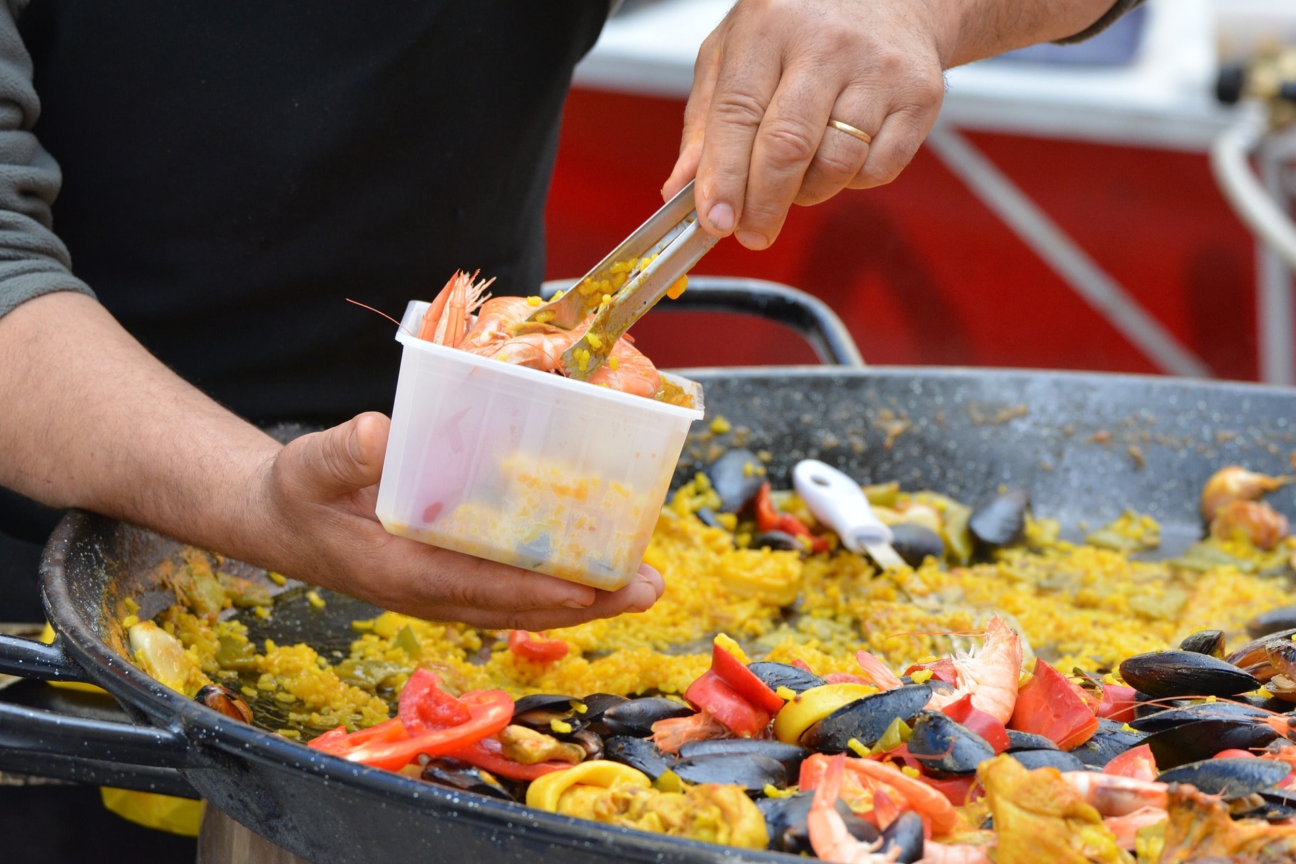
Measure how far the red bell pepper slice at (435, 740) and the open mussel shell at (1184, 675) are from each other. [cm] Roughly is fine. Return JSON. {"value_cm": 35}
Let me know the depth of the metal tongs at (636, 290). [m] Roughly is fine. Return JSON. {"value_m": 0.82}
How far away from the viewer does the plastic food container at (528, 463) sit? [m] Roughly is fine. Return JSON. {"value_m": 0.79}
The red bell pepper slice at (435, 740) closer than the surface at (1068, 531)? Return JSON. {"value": true}
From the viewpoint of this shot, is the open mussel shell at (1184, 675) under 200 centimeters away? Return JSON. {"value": true}
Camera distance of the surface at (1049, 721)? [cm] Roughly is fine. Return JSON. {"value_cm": 80}
